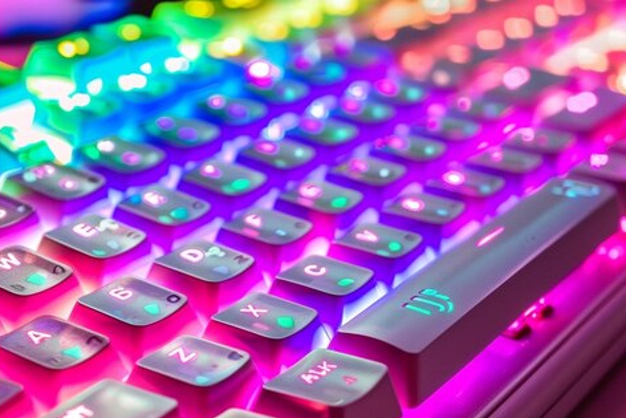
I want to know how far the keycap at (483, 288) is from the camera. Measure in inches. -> 15.7 inches
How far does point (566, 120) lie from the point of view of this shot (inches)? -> 20.0 inches
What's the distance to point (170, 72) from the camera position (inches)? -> 20.3 inches
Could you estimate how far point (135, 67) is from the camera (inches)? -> 20.2 inches
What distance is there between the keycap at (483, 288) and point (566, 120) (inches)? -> 5.0 inches
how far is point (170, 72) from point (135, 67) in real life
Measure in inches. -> 0.4 inches
